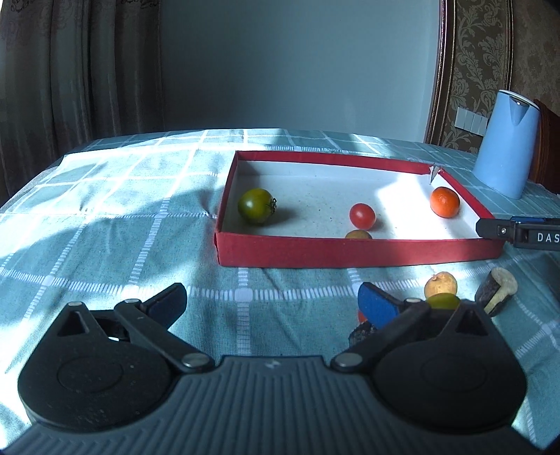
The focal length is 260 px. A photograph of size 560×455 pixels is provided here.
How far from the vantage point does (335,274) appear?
206mm

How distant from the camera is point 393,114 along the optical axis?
0.97 metres

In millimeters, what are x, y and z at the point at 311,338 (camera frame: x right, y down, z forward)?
(25, 75, 156)

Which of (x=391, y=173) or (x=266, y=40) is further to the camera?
(x=266, y=40)

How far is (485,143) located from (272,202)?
549 mm

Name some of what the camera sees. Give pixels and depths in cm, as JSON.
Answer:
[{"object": "small tan fruit", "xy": [358, 234], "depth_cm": 20.9}, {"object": "mandarin", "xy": [445, 201], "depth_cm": 27.7}, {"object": "green tomato", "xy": [257, 206], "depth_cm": 23.9}, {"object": "green fruit", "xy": [443, 300], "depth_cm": 14.1}, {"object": "red tray", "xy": [350, 252], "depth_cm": 19.8}, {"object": "red cherry tomato", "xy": [362, 215], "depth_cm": 24.4}]

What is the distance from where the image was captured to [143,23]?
809 millimetres

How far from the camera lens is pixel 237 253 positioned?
0.20 m

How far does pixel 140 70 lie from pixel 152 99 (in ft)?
0.57

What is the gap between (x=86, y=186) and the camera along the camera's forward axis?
31.0cm

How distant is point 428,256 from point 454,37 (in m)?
1.05

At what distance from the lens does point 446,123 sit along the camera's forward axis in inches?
33.22

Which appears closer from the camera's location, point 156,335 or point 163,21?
point 156,335

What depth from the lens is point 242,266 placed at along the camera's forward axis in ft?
0.67

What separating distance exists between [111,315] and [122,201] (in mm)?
237

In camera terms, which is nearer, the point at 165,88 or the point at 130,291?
the point at 130,291

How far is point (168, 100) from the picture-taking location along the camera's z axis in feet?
3.58

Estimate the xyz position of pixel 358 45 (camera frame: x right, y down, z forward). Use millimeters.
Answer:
(352, -722, 850)
